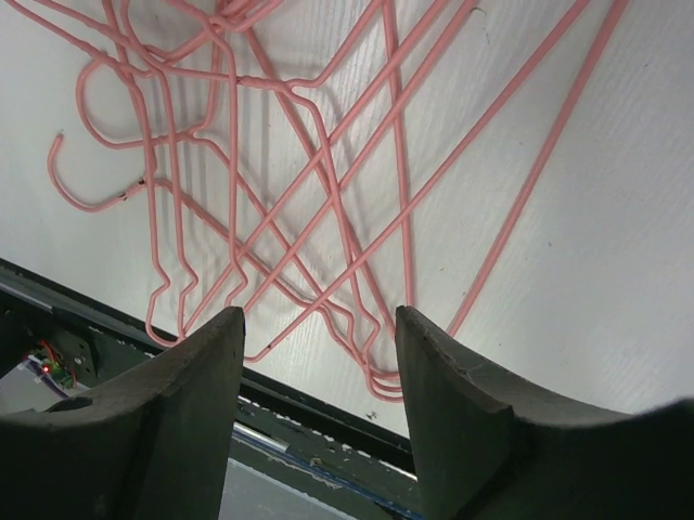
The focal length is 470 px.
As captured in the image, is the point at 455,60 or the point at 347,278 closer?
the point at 455,60

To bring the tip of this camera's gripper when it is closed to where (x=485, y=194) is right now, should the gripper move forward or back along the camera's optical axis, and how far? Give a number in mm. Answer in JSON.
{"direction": "forward", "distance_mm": 97}

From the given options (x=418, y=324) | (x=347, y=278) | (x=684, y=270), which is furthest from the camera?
(x=347, y=278)

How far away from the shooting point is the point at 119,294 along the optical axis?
1.353 ft

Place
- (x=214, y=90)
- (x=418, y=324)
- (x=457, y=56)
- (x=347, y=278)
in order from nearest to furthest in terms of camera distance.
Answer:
(x=418, y=324) < (x=457, y=56) < (x=214, y=90) < (x=347, y=278)

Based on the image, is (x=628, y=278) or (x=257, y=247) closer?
(x=628, y=278)

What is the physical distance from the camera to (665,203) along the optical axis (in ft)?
0.722

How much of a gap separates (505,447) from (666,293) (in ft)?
0.754

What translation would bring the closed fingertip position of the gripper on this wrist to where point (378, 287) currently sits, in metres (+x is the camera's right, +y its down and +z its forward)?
(0.030, 0.001, 0.156)

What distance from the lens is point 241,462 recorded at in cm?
50.1

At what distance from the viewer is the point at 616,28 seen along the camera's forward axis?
0.624 feet

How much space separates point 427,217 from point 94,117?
23.1cm

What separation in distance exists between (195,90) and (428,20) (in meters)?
0.139

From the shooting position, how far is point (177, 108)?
281mm

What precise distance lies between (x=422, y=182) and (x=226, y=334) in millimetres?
166

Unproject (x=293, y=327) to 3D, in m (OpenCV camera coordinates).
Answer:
(-0.038, 0.048, 0.330)

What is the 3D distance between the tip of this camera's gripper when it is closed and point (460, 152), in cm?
12.3

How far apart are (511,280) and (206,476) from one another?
0.695 feet

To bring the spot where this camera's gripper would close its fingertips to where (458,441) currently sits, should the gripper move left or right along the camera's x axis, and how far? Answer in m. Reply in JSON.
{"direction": "right", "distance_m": 0.029}

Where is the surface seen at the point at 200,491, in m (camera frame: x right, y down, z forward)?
(-0.031, 0.048, 0.095)

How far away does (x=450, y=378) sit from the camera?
8.9 cm

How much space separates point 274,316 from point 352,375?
75mm

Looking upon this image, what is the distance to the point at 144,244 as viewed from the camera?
36.2cm

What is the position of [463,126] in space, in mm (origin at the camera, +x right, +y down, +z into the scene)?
(56, -65, 231)

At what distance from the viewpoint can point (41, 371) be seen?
0.553 metres

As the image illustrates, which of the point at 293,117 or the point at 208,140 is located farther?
the point at 208,140

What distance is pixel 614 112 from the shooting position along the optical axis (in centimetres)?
20.6
